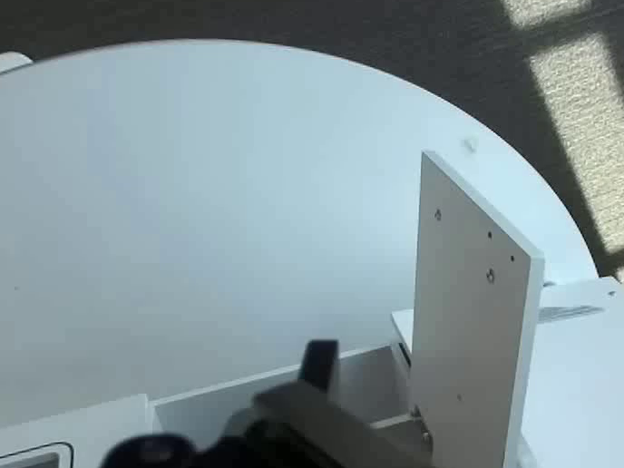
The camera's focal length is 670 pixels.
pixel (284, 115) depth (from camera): 643 mm
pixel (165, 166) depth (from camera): 651 mm
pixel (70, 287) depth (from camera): 690 mm
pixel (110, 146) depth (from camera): 637 mm
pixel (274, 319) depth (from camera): 734 mm
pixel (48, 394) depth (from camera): 734 mm
